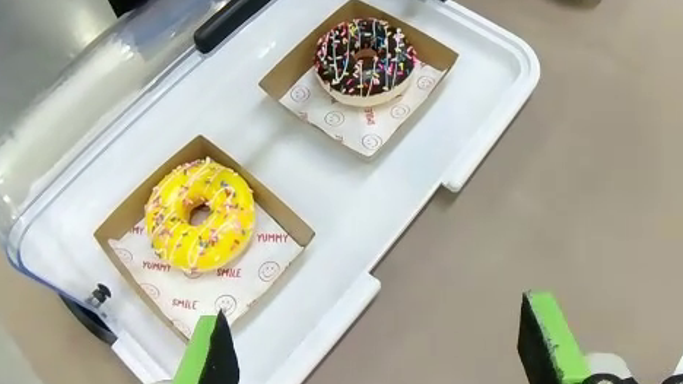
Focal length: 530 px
Input: For the sprinkled chocolate donut at pixel (365, 59), is its width over 150 millimeters? Reply YES or NO.
Output: NO
Input: Who's farther from the camera here, the sprinkled chocolate donut at pixel (365, 59) or the yellow sprinkled donut at pixel (200, 248)? Reply in plain English.
Output: The sprinkled chocolate donut is more distant.
